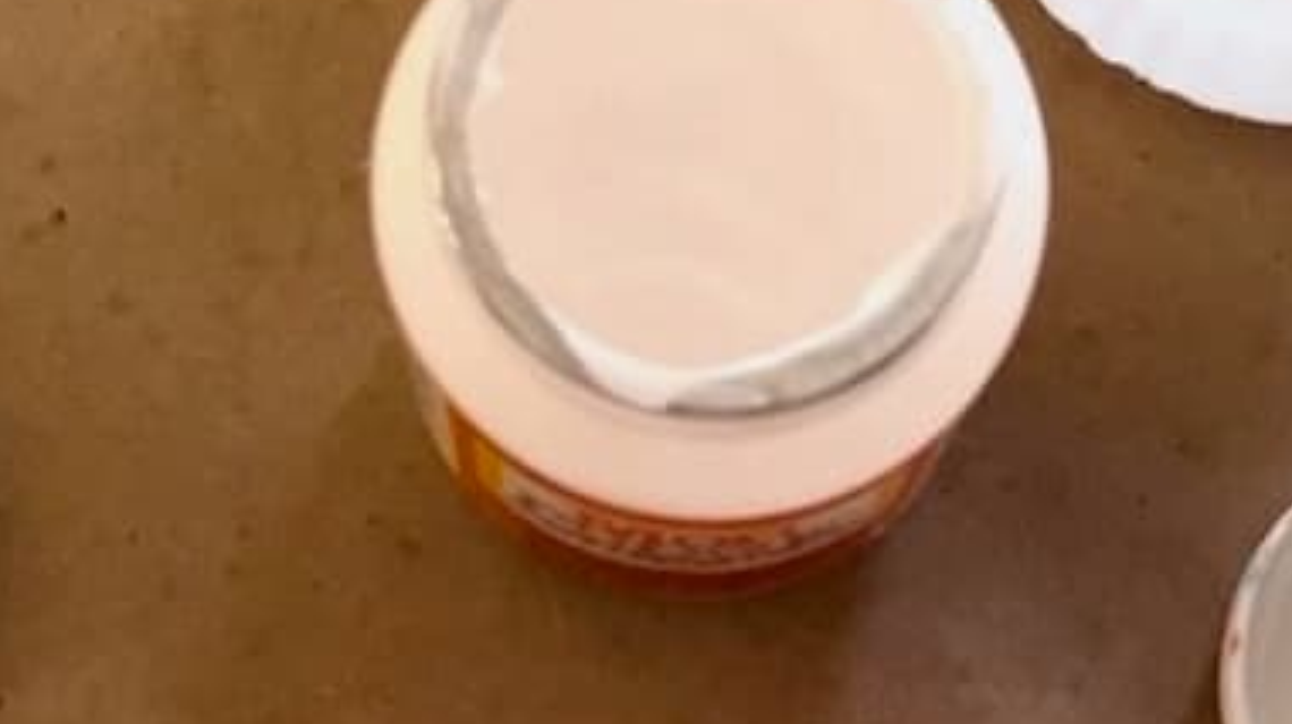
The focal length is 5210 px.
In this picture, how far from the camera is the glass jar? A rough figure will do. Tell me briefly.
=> 51 centimetres.
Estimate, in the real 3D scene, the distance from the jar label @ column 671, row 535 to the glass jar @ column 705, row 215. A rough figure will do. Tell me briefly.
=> Estimated: 3 centimetres.
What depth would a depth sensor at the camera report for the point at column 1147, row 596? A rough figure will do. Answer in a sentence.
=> It's 58 centimetres away.
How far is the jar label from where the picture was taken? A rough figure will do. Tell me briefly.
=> About 52 centimetres.
